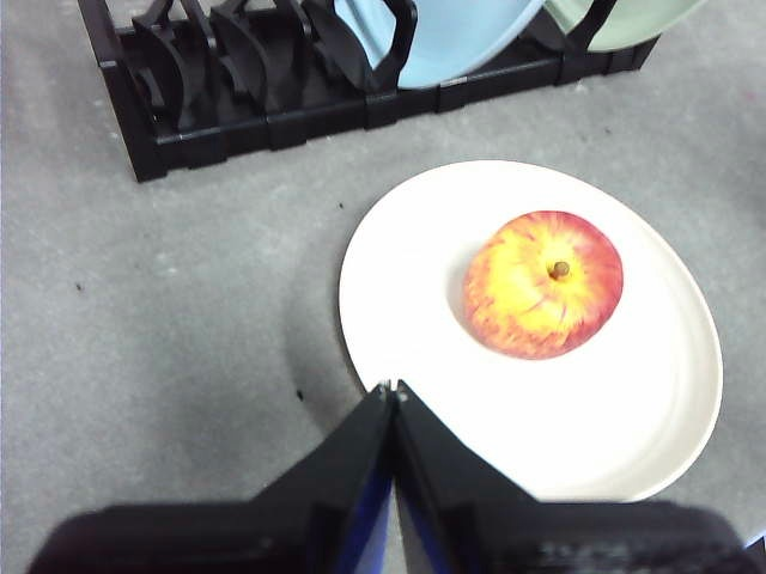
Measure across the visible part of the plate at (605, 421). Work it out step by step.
Real size ≈ 20.2 cm
Opposite edges: (367, 215), (710, 433)
Size in the image = √((710 − 367)² + (433 − 215)²) = 406 px
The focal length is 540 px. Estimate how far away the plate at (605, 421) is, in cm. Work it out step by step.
Distance from the camera = focal length × real size / size in the image = 540 × 20.2 / 406 = 26.9 cm
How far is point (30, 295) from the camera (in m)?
0.269
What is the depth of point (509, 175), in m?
0.331
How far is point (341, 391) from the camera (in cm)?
26.8
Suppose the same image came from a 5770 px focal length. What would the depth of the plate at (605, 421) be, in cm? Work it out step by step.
Distance from the camera = focal length × real size / size in the image = 5770 × 20.2 / 406 = 287.1 cm
